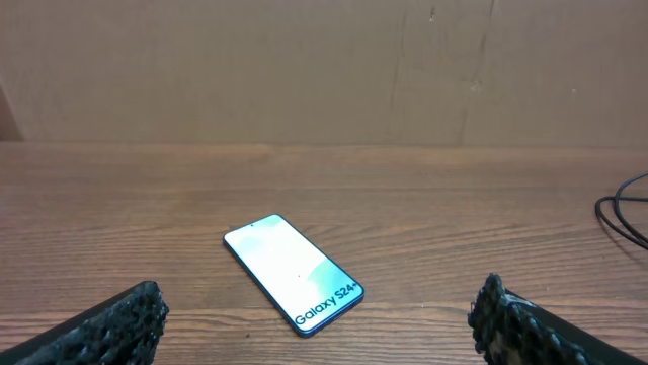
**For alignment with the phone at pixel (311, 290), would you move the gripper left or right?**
Left.

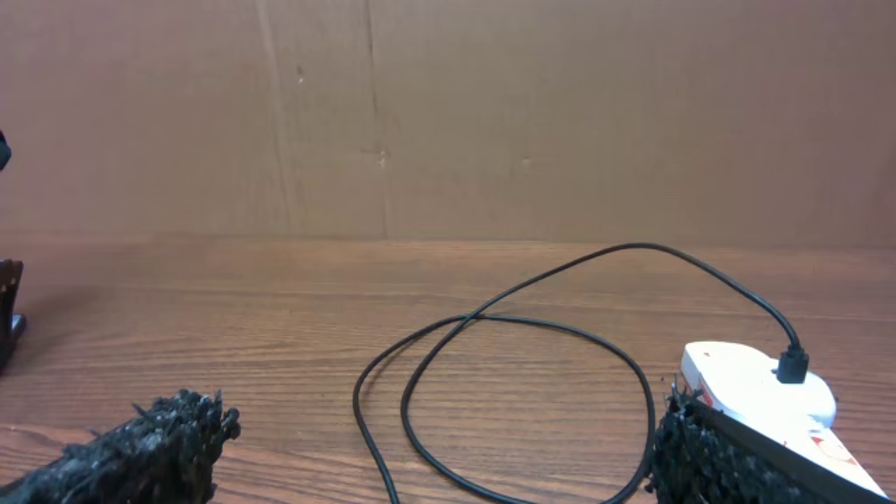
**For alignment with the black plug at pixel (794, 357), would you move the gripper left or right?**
Right.

